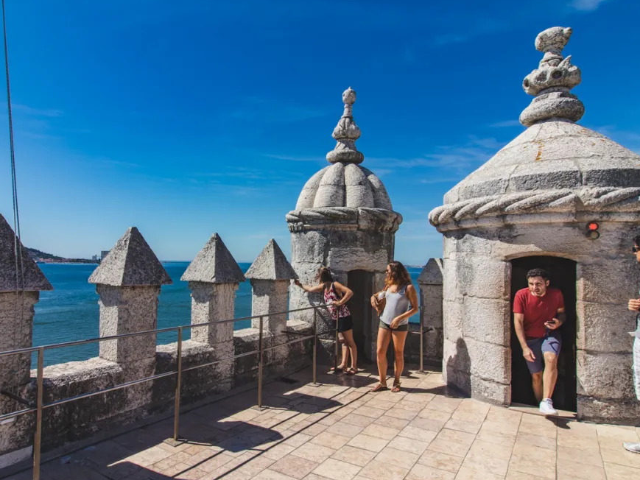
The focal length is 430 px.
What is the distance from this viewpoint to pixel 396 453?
3.81m

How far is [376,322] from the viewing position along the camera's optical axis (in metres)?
8.14

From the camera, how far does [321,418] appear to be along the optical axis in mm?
4613

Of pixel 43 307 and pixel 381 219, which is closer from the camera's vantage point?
pixel 381 219

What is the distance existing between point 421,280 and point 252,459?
485 centimetres

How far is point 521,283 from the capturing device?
18.4 feet

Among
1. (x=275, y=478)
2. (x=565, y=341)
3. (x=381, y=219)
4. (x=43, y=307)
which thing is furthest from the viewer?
(x=43, y=307)

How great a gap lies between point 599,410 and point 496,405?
3.26 feet

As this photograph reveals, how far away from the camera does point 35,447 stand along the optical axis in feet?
8.87

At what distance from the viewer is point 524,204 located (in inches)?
192

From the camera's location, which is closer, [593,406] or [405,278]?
[593,406]

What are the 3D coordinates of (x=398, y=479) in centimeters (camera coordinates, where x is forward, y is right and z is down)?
(333, 59, 186)

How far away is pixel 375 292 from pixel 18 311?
5.77 meters

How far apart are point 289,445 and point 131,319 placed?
1945 millimetres

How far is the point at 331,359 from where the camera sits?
291 inches

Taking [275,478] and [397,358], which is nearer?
[275,478]

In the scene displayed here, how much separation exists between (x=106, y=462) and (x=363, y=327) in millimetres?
5884

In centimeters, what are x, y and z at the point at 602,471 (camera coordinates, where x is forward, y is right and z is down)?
(365, 228, 189)

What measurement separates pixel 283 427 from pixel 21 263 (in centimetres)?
286

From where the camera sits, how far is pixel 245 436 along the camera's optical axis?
13.1 feet

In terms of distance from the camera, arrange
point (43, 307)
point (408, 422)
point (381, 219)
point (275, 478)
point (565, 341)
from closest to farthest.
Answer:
point (275, 478), point (408, 422), point (565, 341), point (381, 219), point (43, 307)

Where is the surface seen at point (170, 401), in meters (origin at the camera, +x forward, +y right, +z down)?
(4.61, -1.68, 1.81)

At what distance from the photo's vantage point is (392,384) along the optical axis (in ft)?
20.1
